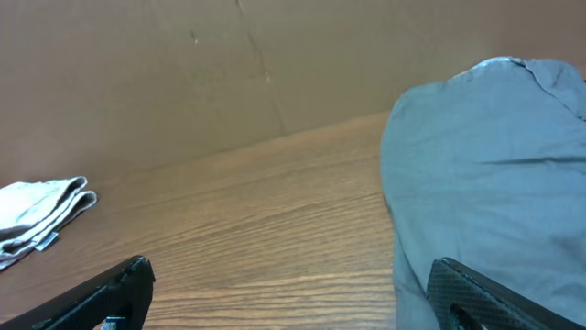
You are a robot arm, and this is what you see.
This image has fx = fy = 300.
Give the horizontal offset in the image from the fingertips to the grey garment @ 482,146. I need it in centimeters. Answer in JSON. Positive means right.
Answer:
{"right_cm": 22.7}
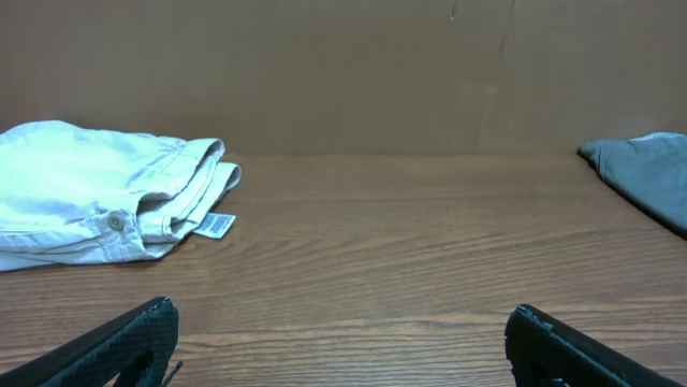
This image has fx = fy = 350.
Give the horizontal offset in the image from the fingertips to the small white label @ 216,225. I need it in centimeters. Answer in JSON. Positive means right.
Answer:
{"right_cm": -15.1}
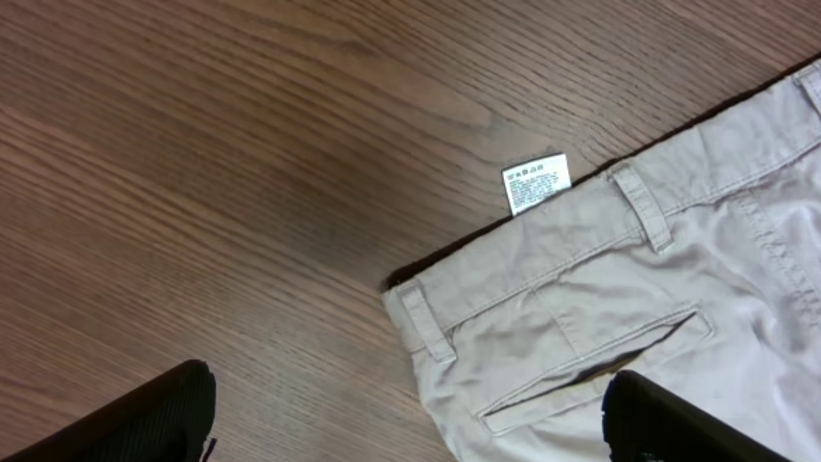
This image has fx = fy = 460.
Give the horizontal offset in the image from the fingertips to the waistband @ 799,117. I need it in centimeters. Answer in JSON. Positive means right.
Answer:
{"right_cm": 21.3}
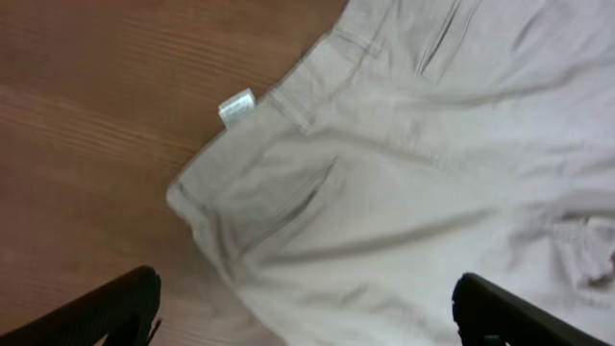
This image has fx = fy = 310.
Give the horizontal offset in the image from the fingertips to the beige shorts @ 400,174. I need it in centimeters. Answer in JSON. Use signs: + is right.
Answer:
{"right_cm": 9.5}
